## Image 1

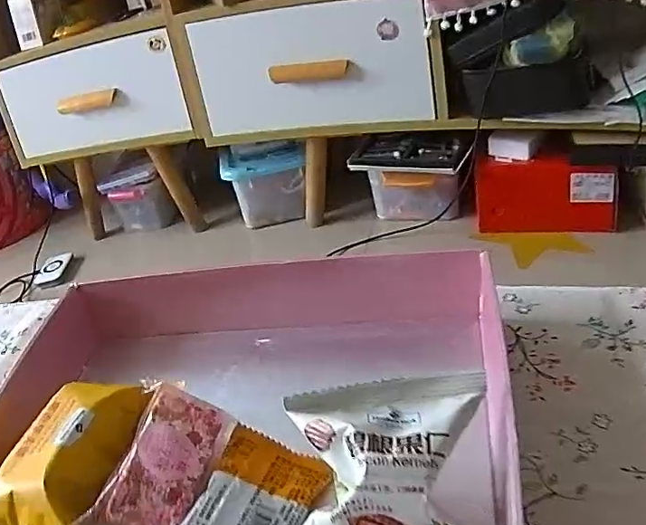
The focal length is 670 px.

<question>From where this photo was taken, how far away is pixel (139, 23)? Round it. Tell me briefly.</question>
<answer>The range from the camera to pixel (139, 23) is 103 cm.</answer>
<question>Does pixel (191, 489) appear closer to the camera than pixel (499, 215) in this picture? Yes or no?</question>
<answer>yes</answer>
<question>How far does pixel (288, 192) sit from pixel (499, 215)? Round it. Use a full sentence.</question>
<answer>The real-world distance between pixel (499, 215) and pixel (288, 192) is approximately 37 cm.</answer>
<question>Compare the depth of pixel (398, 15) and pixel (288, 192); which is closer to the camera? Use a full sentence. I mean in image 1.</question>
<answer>Of pixel (398, 15) and pixel (288, 192), the shallower in depth is pixel (398, 15).</answer>
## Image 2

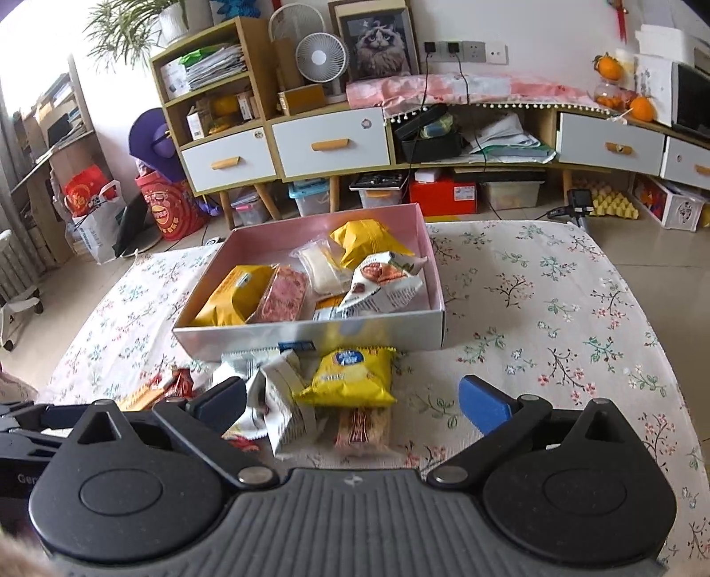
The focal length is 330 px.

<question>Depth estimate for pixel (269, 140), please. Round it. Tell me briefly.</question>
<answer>The camera sees pixel (269, 140) at a depth of 100 cm.</answer>
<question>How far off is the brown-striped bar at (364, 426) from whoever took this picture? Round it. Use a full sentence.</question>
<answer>The brown-striped bar at (364, 426) lies at roughly 22 cm from the camera.</answer>
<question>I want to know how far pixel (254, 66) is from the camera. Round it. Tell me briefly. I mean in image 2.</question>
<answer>Pixel (254, 66) is at a depth of 84 cm.</answer>
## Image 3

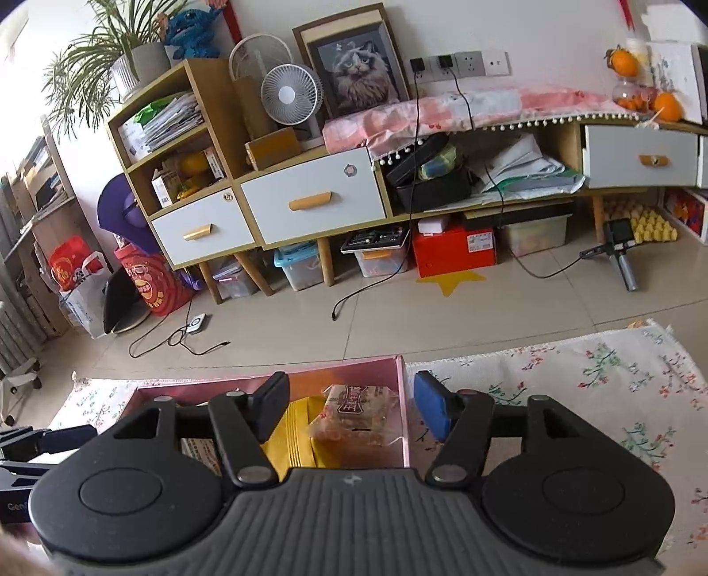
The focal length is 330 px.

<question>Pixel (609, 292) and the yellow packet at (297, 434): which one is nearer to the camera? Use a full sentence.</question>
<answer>Looking at pixel (609, 292) and the yellow packet at (297, 434), the camera sits closer to the yellow packet at (297, 434).</answer>
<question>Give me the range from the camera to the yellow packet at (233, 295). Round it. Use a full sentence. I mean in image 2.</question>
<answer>In camera coordinates, the yellow packet at (233, 295) has a depth of 31 cm.</answer>
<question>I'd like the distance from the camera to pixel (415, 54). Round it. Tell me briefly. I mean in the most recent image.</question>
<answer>From the lens, pixel (415, 54) is about 79 cm away.</answer>
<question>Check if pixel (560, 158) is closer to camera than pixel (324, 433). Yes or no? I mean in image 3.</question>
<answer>no</answer>
